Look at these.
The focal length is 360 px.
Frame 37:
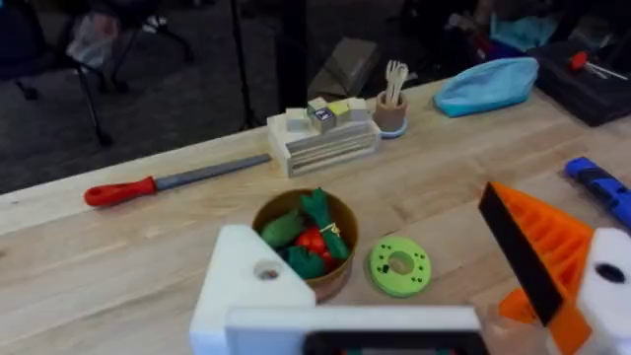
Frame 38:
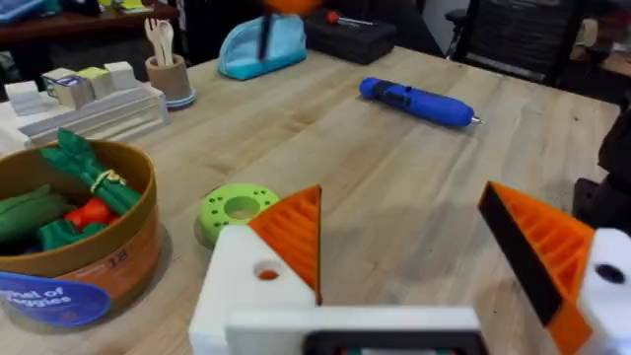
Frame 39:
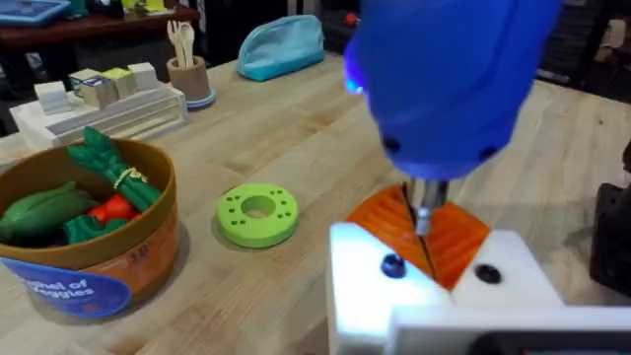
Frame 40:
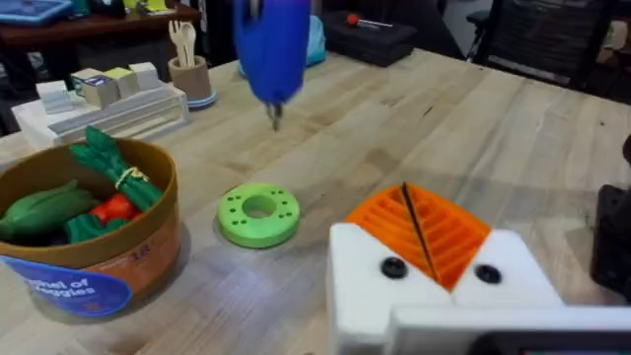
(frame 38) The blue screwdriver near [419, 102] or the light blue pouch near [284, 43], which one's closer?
the blue screwdriver
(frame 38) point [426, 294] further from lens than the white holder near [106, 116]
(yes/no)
no
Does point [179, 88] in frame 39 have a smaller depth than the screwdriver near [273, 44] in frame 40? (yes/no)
no
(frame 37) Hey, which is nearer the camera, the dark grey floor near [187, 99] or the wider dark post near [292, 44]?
the wider dark post
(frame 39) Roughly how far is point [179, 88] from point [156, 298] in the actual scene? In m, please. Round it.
roughly 0.4 m
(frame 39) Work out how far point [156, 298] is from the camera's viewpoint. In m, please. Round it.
roughly 0.3 m
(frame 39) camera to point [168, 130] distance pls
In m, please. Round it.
roughly 0.5 m
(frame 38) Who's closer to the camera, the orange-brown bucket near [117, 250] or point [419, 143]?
the orange-brown bucket near [117, 250]
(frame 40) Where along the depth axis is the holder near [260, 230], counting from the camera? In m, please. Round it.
roughly 0.4 m
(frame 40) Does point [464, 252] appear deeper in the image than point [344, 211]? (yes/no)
no
